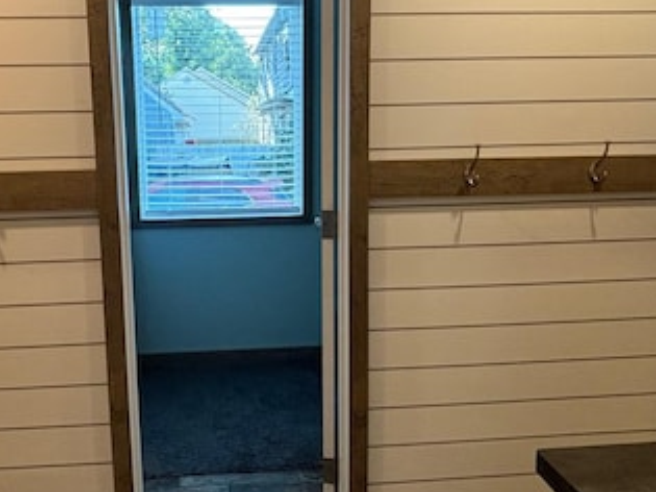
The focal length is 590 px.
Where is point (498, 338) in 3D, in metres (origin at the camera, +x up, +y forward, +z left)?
(-0.28, 1.99, -0.52)

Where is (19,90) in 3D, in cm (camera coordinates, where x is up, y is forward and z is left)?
(43, 152, 86)

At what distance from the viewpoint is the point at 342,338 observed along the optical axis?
6.20 feet

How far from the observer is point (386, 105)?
5.71 feet

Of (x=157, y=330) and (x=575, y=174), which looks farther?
(x=157, y=330)

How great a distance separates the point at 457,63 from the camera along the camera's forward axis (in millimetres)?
1762

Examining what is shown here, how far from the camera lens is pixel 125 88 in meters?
3.06

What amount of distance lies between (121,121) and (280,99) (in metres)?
1.76

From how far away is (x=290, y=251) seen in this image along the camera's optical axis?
3550mm

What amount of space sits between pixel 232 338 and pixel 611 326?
7.10 ft

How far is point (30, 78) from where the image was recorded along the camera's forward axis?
152 centimetres

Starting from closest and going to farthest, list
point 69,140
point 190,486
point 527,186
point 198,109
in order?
point 69,140 → point 527,186 → point 190,486 → point 198,109

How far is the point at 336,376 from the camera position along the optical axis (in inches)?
77.7

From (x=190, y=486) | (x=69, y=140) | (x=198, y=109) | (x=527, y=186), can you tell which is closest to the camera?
(x=69, y=140)

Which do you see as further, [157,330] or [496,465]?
[157,330]

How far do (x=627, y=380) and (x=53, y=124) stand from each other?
1.96 m

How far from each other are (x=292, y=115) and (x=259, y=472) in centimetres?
186

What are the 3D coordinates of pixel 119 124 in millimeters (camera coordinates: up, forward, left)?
(354, 1616, 605)

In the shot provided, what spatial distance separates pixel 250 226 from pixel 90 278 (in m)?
1.81

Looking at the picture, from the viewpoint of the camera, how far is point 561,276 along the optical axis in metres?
1.98

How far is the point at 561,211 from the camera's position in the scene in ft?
6.33

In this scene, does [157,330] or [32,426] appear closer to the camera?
[32,426]

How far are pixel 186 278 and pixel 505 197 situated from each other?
2135 millimetres
